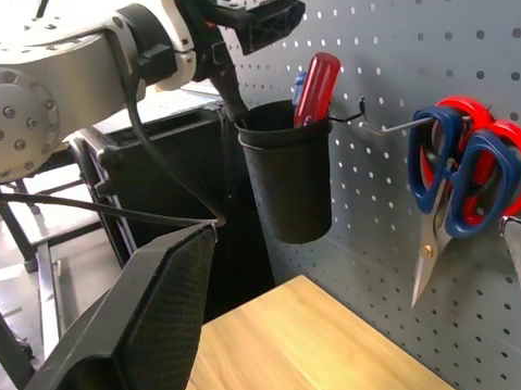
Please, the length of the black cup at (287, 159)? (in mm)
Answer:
It's about 131 millimeters long.
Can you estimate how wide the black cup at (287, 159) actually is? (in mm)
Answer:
About 70 millimeters, judging by the image.
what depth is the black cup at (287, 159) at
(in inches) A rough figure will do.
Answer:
Looks like 14 inches.
